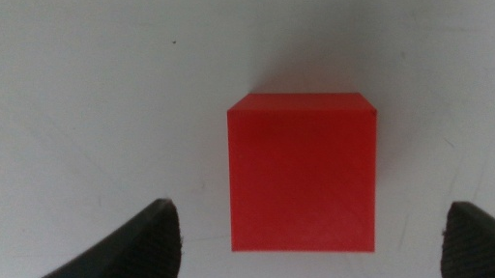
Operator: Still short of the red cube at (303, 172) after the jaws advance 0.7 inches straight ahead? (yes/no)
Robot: Yes
